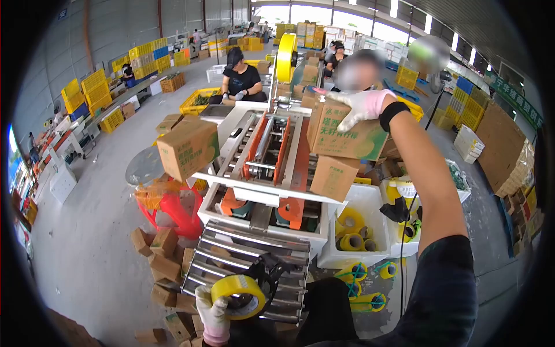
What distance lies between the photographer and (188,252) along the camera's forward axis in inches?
33.43

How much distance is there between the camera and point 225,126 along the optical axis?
768 mm

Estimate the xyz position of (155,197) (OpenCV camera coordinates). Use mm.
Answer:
(-692, 163, 803)

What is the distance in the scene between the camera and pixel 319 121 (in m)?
0.354

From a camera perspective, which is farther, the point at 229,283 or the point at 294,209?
the point at 294,209

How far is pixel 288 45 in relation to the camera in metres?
0.533

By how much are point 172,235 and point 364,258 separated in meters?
1.170

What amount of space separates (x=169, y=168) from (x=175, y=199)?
0.532 meters

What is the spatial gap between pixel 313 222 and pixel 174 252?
906mm

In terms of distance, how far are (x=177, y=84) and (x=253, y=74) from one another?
9.067ft

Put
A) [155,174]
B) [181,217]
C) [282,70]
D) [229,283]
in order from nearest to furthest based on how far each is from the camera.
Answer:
[229,283] < [282,70] < [155,174] < [181,217]

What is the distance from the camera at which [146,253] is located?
0.869 m

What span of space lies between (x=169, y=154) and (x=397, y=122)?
0.537 m

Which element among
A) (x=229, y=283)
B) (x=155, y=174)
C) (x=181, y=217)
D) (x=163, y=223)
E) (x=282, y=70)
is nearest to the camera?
(x=229, y=283)

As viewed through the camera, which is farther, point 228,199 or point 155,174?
point 155,174

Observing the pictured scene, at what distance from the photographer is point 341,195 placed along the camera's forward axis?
1.451 ft

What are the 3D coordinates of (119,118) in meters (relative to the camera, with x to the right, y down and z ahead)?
(-3.480, -1.070, 2.511)

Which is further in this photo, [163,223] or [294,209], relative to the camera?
[163,223]

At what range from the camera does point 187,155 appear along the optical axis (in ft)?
1.495

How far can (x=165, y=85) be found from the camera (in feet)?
11.099

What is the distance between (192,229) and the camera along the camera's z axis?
3.332 ft

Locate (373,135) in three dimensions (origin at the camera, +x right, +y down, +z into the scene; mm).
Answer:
(219, -76, 367)

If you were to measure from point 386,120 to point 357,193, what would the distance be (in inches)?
41.15
